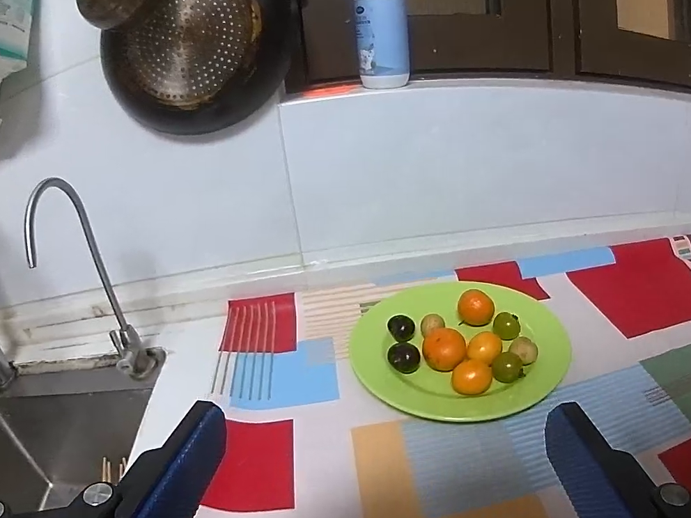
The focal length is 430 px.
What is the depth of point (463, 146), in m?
0.488
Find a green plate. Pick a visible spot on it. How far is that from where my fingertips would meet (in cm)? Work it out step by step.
Where the fingertips would meet: pixel (385, 400), depth ~ 13.1 cm
Green plate: pixel (427, 395), depth ~ 36.1 cm
Ahead = object depth - fingertip depth = 36.1 - 13.1 = 23.0 cm
Right of the fingertips ~ 3.6 cm
Down from the fingertips ~ 5.8 cm
Straight-line distance = sqrt(ahead**2 + right**2 + down**2) = sqrt(23.0**2 + 3.6**2 + 5.8**2) = 24.0 cm
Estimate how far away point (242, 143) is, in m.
0.445
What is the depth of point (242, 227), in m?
0.495
